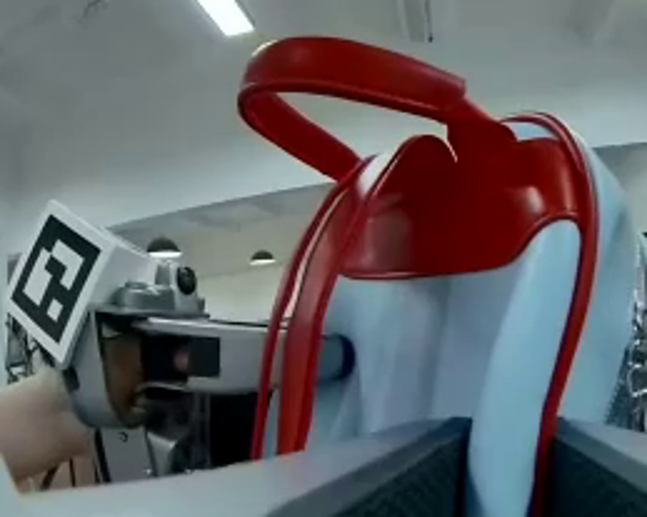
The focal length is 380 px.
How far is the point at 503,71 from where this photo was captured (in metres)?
2.950

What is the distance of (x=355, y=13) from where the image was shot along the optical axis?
10.120 ft

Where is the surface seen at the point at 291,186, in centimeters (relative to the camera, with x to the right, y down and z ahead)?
(-30.2, -63.6, 355.0)

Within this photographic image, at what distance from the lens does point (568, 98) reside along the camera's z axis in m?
2.730

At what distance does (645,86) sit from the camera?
244.9 cm

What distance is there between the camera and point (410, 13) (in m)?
2.878

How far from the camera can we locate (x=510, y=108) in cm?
291.8

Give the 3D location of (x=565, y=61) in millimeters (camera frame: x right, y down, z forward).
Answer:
(2093, -1904, 2740)

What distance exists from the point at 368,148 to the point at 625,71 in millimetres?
2633

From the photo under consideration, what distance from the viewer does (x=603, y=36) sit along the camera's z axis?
246.9 cm

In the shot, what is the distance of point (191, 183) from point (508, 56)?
127.92 inches

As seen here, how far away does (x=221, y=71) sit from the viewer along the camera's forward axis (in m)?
3.803

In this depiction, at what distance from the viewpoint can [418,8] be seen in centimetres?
281.6

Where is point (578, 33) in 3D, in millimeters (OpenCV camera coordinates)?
(2243, -2245, 2695)
